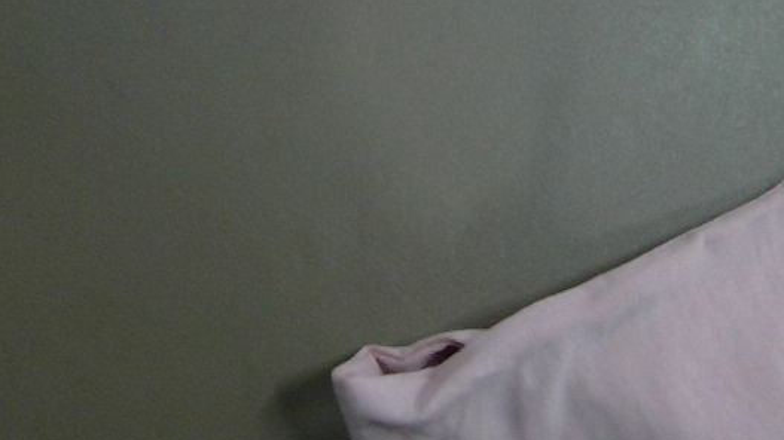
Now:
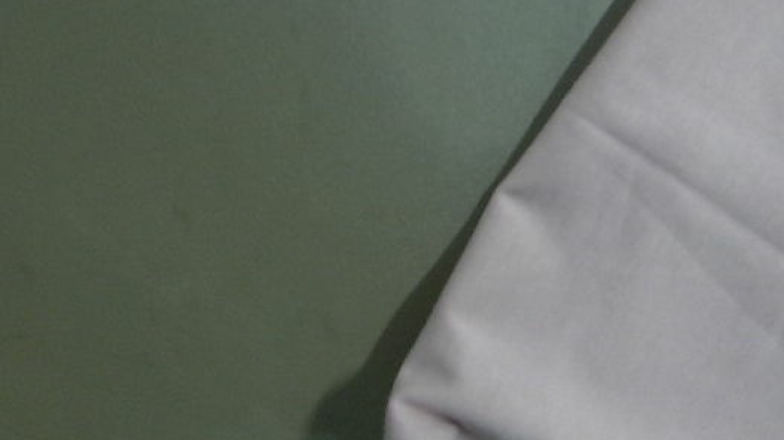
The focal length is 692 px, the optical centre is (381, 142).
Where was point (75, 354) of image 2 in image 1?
out of view
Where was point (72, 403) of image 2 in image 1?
out of view
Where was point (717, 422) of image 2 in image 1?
out of view
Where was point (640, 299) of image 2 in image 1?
out of view
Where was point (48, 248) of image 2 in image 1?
out of view
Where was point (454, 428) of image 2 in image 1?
out of view
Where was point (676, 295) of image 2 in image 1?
out of view
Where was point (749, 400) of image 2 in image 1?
out of view
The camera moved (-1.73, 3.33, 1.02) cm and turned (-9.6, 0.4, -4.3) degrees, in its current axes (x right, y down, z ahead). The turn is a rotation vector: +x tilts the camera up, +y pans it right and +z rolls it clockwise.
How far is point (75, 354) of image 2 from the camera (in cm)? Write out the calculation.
Same point in image 1: out of view, so can't triangulate
Estimated depth ≈ 15.5 cm
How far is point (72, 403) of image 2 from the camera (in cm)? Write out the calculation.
Same point in image 1: out of view, so can't triangulate
Estimated depth ≈ 15.5 cm
